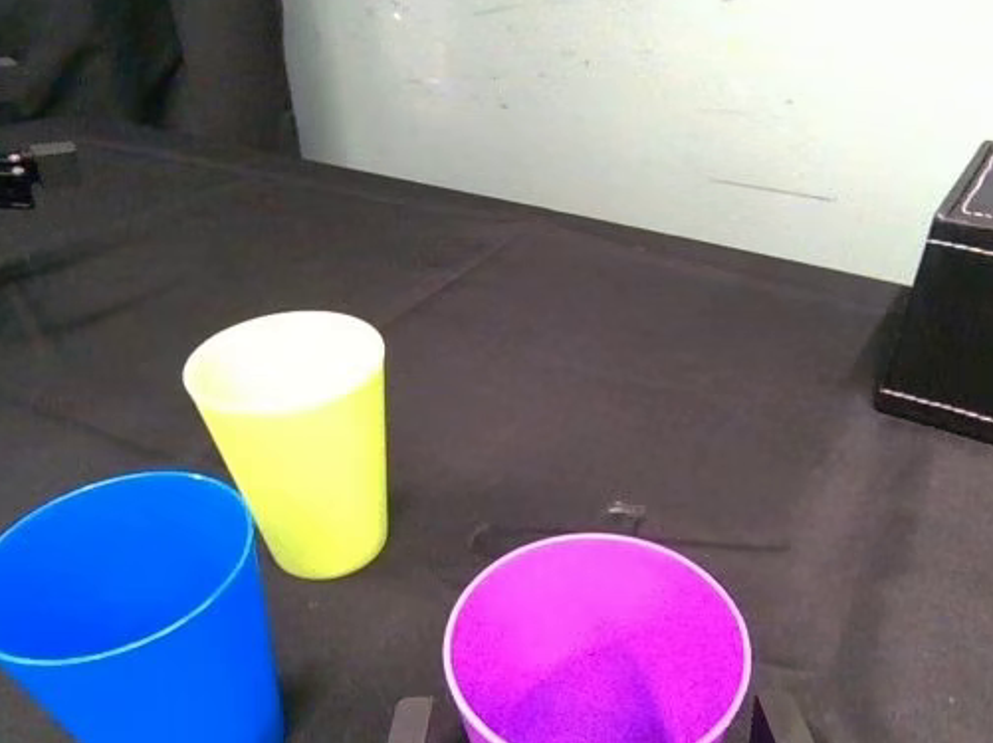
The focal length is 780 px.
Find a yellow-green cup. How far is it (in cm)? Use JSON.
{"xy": [320, 502], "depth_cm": 25.9}
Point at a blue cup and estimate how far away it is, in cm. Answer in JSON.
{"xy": [115, 601], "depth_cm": 22.0}
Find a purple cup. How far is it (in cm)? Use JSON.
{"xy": [601, 656], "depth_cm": 20.8}
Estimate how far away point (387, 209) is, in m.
0.582
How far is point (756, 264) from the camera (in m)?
0.501
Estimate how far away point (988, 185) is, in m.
0.338
